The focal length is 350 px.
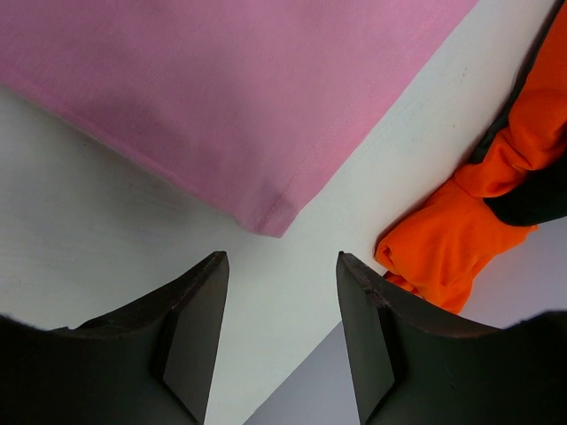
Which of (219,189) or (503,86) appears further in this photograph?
(503,86)

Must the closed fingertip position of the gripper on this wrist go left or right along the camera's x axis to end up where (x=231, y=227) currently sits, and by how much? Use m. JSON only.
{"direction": "left", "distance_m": 0.023}

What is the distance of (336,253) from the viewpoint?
0.261 m

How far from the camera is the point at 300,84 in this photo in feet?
0.452

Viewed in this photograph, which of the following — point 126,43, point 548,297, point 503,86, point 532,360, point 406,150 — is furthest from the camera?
point 548,297

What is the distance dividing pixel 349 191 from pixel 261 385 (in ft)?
0.770

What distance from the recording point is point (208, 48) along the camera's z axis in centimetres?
10.6

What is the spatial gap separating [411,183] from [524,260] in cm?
21.1

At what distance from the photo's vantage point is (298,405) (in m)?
0.436

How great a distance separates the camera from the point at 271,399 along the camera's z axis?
0.400 metres

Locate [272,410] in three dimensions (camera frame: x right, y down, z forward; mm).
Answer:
(-10, 246, 427)

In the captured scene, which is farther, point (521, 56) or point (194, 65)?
point (521, 56)

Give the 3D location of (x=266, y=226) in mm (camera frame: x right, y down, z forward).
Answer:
(-7, 7, 168)

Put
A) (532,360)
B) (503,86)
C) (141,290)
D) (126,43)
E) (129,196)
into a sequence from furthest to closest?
1. (503,86)
2. (141,290)
3. (129,196)
4. (126,43)
5. (532,360)

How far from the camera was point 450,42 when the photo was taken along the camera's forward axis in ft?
0.608

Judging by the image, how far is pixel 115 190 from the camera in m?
0.117

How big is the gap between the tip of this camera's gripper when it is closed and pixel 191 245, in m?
0.041

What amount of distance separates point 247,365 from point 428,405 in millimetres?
254

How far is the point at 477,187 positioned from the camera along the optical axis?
28.7cm

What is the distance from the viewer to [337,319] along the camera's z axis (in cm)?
36.5

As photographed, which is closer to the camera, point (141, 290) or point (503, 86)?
point (141, 290)

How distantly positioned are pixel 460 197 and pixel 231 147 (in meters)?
0.234

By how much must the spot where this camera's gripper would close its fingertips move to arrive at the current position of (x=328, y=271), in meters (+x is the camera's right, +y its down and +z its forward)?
(0.037, 0.026, 0.124)

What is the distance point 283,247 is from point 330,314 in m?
0.166

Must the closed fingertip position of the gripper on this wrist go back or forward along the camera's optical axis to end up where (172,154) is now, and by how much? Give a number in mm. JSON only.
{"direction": "back", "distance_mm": 31}

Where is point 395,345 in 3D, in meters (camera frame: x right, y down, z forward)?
(0.023, 0.027, 0.071)

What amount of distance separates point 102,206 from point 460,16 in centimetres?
18.2
